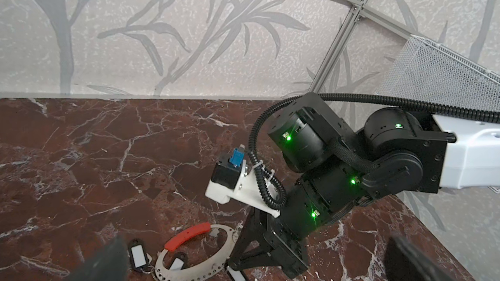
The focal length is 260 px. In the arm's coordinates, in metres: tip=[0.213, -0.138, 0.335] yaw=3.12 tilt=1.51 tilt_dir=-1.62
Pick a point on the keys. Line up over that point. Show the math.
Keys: pixel (177, 264)
Going straight down, the gripper lands: below the image
Gap right in the image: about 0.005 m
Gap up in the image: about 0.172 m
Image right, in the arm's axes = (cos(yaw), sin(yaw)) = (cos(3.12), sin(3.12)) = (-1.000, 0.022)
Image up, in the arm's axes = (-sin(yaw), cos(yaw)) = (-0.022, -1.000)
Move = gap right * image right + gap up * image up = 0.005 * (-1.000, 0.022) + 0.172 * (-0.022, -1.000) = (-0.009, -0.172) m
New position = tip + move = (0.213, -0.138) + (-0.009, -0.172) = (0.204, -0.310) m
Distance to move = sqrt((-0.009)^2 + (-0.172)^2) = 0.172 m
Lined up before moving (within 0.02 m)? 0.172 >= 0.02, so no
